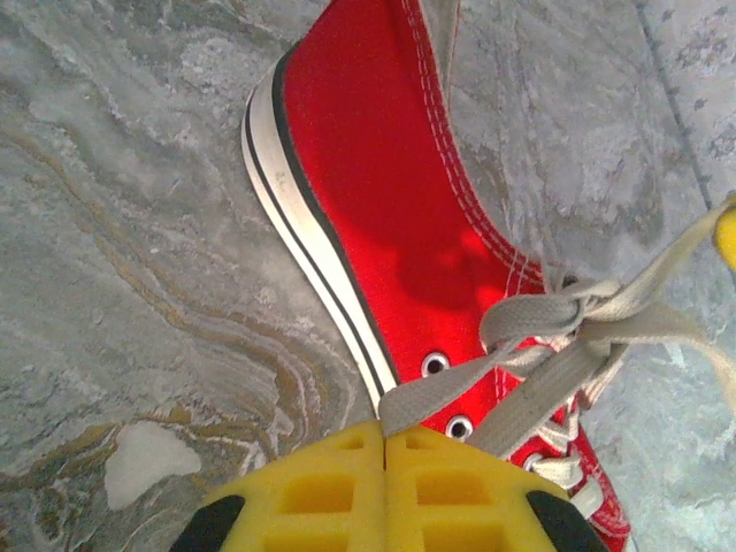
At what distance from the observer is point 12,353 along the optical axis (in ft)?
0.321

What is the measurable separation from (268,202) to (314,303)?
0.117 ft

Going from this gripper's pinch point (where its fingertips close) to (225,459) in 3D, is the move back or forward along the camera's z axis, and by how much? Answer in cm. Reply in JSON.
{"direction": "forward", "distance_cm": 2.8}

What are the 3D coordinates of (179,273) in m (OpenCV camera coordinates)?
(-0.054, -0.001, 0.124)

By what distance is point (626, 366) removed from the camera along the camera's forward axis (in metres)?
0.281

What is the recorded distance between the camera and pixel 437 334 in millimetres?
123

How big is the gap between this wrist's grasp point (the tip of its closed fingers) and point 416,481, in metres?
0.026

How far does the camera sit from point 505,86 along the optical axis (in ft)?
0.877

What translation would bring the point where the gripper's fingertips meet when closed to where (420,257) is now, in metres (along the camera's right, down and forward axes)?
(0.011, -0.040, 0.027)

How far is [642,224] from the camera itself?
355 millimetres

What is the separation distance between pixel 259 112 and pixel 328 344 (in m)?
0.075

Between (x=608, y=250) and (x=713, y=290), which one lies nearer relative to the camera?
(x=608, y=250)

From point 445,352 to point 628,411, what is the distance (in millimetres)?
207

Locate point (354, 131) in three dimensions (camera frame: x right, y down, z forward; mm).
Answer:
(-5, -37, 116)

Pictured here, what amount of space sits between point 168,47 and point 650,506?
327 mm

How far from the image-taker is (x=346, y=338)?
5.95 inches

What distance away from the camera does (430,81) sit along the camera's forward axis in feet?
0.365

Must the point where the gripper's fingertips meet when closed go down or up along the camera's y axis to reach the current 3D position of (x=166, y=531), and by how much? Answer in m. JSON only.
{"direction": "down", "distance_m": 0.027}

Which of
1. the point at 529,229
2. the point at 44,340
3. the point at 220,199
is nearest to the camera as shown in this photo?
the point at 44,340

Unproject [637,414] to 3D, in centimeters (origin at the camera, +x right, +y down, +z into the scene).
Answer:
(16.3, 8.5, 27.6)

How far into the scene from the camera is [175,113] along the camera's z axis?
13.4 centimetres

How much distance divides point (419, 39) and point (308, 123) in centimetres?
3.5

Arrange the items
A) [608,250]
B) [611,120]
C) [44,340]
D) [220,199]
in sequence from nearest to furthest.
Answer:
[44,340] → [220,199] → [608,250] → [611,120]

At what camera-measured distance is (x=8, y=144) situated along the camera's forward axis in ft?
0.349

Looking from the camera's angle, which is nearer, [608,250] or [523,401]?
[523,401]

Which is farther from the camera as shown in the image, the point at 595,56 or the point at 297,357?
the point at 595,56
